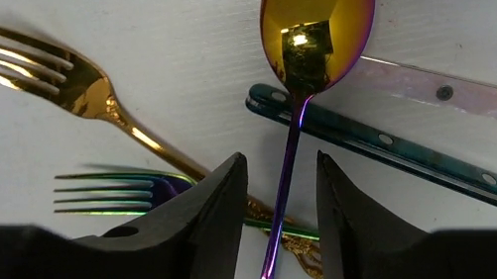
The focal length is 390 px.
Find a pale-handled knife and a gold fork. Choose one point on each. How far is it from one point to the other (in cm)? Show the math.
Pale-handled knife: at (476, 100), depth ≈ 15.2 cm
Gold fork: at (50, 74), depth ≈ 16.1 cm
Gap in the image plane ≈ 17.4 cm
Depth gap = 16.1 − 15.2 = 0.9 cm
Straight-line distance = √(gap in the image plane² + depth gap²) = √(17.4² + 0.9²) = 17.4 cm
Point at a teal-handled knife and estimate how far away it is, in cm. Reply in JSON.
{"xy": [377, 140], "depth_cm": 15.6}
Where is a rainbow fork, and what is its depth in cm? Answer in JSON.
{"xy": [118, 192], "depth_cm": 18.3}
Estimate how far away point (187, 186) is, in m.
0.178
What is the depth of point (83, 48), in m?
0.159
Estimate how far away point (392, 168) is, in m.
0.169
